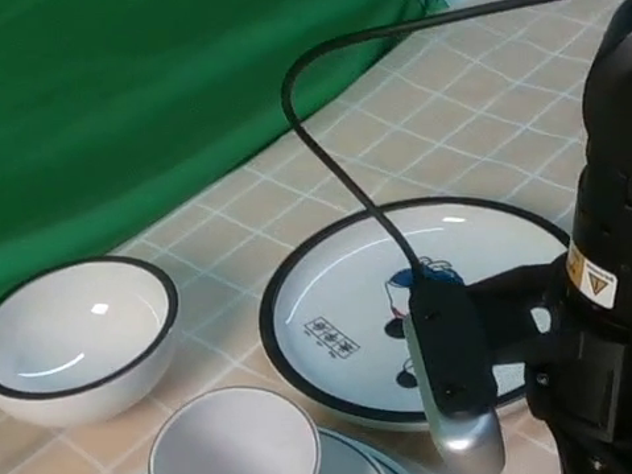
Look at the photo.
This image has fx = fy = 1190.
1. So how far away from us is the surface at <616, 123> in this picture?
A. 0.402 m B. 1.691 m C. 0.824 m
A
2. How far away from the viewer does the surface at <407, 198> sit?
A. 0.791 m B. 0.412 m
A
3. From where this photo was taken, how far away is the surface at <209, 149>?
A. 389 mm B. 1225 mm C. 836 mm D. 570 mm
C
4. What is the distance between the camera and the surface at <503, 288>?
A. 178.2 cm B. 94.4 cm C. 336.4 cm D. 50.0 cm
D
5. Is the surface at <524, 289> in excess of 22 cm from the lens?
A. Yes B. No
A
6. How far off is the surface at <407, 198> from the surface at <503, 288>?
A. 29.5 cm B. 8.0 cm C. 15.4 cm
A
